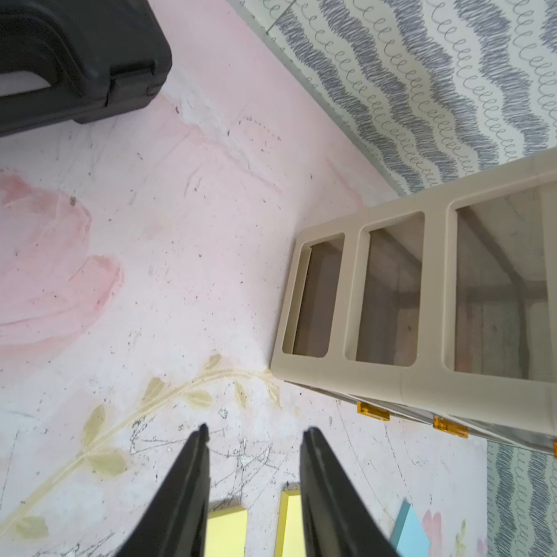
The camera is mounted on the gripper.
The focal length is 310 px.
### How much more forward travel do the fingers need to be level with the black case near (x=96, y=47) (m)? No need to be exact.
0.16m.

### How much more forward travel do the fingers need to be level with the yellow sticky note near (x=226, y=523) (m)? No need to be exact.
0.08m.

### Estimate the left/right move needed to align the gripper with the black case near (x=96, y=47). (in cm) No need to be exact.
10cm left.

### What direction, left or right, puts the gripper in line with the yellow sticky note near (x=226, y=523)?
Left.

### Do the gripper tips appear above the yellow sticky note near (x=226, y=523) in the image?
Yes.

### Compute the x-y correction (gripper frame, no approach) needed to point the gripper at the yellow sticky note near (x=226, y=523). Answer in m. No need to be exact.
0.02m left and 0.21m down.

